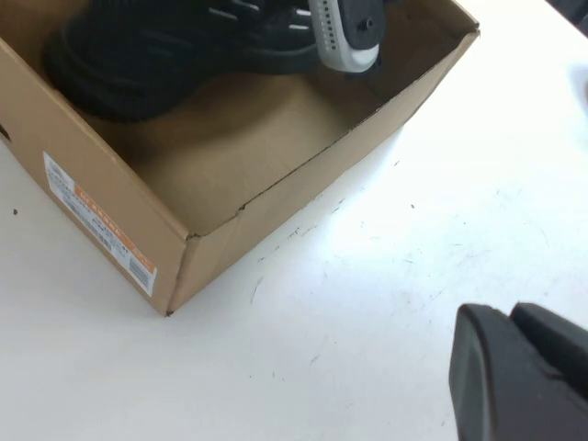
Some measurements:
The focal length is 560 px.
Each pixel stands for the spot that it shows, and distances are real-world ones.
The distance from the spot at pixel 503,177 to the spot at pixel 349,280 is 21.8 cm.
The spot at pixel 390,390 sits 42.2 cm from the camera.
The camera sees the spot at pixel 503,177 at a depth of 56.2 cm.
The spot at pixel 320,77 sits 54.1 cm from the camera.
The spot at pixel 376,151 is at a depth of 53.0 cm.
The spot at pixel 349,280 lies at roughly 45.6 cm from the camera.
